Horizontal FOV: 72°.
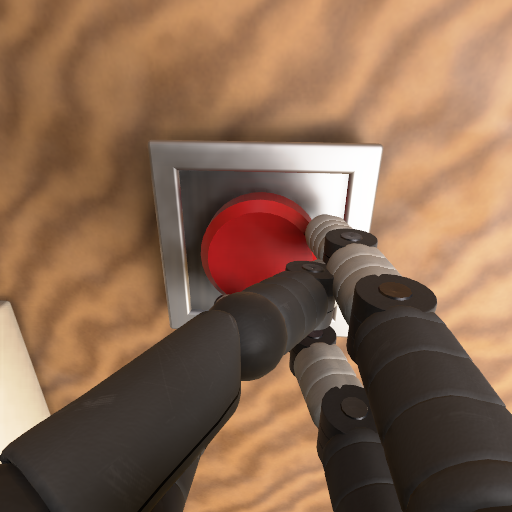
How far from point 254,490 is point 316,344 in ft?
0.687

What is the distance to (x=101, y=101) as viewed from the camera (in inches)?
5.98

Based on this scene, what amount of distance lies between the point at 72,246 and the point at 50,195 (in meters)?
0.028

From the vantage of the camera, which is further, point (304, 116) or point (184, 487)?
point (304, 116)

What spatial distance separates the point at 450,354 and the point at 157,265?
15.2cm

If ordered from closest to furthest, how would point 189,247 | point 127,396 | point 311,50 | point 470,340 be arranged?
1. point 127,396
2. point 311,50
3. point 189,247
4. point 470,340

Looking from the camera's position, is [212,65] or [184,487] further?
[212,65]

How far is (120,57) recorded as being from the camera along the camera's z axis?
5.66 inches

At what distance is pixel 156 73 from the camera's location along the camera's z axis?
0.145 metres

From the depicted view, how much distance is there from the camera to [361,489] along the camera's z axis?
76mm

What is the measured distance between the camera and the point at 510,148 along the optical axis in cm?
14.8

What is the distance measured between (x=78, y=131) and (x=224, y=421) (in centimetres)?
14.9

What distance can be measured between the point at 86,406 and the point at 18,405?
213mm

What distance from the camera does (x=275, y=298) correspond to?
8.0 cm

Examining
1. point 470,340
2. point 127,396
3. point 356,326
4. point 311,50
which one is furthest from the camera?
point 470,340

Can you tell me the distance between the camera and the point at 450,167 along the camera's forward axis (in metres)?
0.153

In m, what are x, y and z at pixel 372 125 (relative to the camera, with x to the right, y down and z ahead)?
(0.049, -0.055, 0.148)

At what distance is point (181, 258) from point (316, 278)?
83 millimetres

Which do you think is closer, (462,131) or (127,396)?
(127,396)

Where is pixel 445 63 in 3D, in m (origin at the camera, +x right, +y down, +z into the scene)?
(0.074, -0.075, 0.137)

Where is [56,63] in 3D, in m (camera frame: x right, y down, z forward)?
(-0.083, -0.080, 0.147)

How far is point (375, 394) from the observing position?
0.201 ft

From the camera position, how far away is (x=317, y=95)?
14.5 cm
